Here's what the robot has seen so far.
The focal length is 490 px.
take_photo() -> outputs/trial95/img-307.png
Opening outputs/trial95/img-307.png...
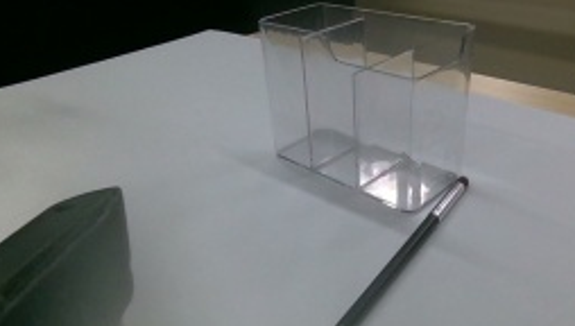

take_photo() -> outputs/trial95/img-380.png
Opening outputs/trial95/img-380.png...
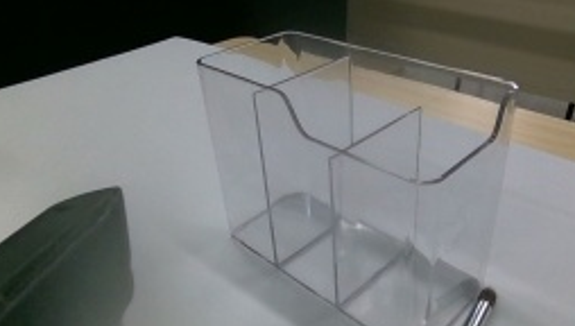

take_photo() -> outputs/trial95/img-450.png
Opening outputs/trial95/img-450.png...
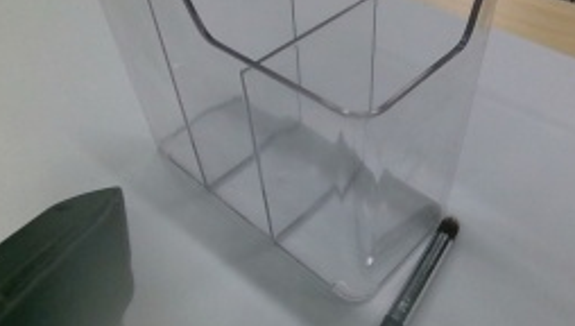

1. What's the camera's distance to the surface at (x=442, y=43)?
6.0 in
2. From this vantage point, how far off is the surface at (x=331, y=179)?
5.2 in
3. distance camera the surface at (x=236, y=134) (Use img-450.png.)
6.3 in
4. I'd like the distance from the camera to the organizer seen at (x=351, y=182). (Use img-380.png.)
6.9 in
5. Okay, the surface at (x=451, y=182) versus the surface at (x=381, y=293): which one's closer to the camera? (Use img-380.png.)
The surface at (x=451, y=182)
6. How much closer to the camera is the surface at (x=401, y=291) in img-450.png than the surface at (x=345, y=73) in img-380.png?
2.4 in
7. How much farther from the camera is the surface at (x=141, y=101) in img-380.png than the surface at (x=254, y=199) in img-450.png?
10.8 in
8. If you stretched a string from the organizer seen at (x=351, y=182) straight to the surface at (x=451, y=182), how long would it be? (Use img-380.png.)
1.4 in
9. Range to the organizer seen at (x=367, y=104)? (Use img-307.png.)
10.9 in
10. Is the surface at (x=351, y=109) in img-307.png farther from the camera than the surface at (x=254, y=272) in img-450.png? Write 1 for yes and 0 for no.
1
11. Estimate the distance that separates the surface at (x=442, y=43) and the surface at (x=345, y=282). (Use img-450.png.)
3.3 in
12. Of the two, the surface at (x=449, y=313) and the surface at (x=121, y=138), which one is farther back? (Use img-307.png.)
The surface at (x=121, y=138)
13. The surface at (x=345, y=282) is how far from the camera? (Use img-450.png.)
6.5 in
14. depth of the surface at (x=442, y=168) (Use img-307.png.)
11.6 in
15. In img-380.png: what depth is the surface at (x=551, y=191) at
11.1 in
